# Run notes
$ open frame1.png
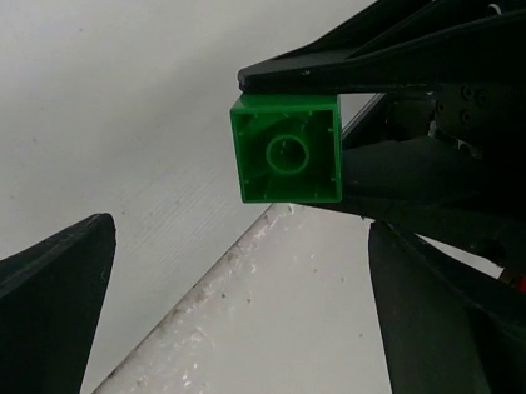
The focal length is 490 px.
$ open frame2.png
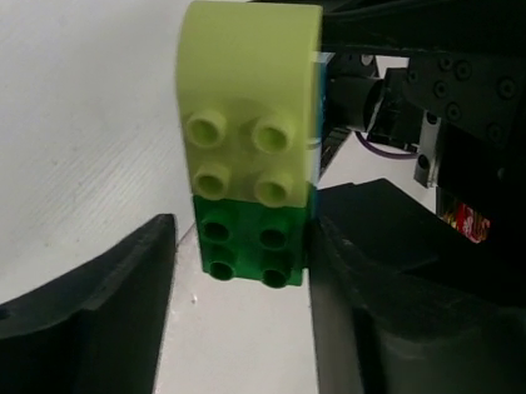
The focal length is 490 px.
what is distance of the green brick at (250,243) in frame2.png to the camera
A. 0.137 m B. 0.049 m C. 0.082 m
A
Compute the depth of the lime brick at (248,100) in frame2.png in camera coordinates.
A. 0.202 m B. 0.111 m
B
